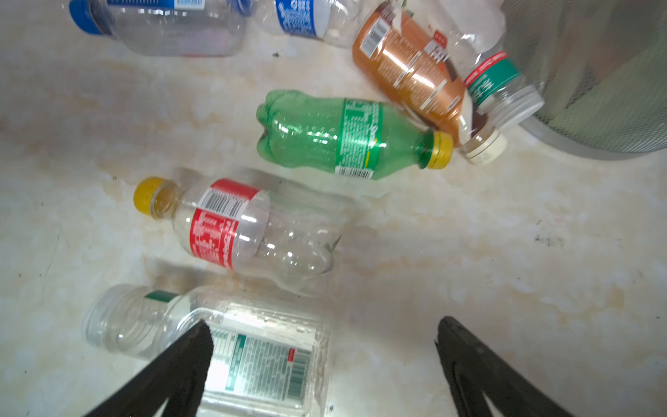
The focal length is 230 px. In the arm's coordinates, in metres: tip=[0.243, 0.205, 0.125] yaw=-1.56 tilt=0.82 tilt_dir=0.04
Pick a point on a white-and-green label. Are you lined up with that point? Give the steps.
White-and-green label: pixel (360, 141)
Going straight down, the gripper lands at: (325, 310)
Error right in the picture ≈ 0.028 m
Error up in the picture ≈ 0.114 m
Picture right, in the arm's axes = (cos(yaw), sin(yaw)) = (cos(-1.56), sin(-1.56)) = (0.011, -1.000)
Picture up, in the arm's axes = (-sin(yaw), cos(yaw)) = (1.000, 0.011)
Move = error right × picture right + error up × picture up = 0.028 × (0.011, -1.000) + 0.114 × (1.000, 0.011) = (0.114, -0.027) m
Target = tip + move = (0.243, 0.205) + (0.114, -0.027) = (0.357, 0.178) m
Distance to move = √(0.114² + (-0.027)²) = 0.117 m
Lined up (within 0.02 m)? 0.117 ≥ 0.02, so no
